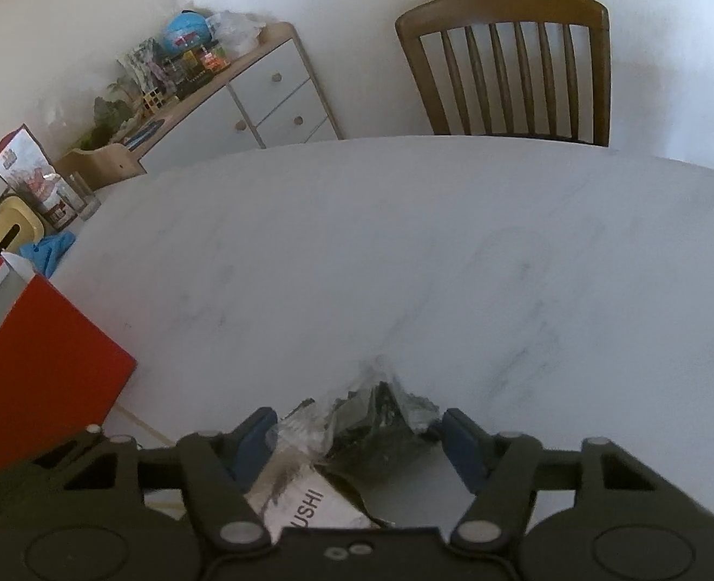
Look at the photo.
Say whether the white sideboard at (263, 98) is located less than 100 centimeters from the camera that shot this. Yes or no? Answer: Yes.
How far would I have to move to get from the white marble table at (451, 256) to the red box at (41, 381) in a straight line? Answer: About 274 millimeters.
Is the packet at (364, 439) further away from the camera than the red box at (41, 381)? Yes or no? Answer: No.
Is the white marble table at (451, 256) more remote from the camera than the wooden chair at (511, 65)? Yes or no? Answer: No.
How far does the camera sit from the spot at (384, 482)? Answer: About 157 millimeters.
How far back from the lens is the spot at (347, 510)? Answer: About 125 millimeters.
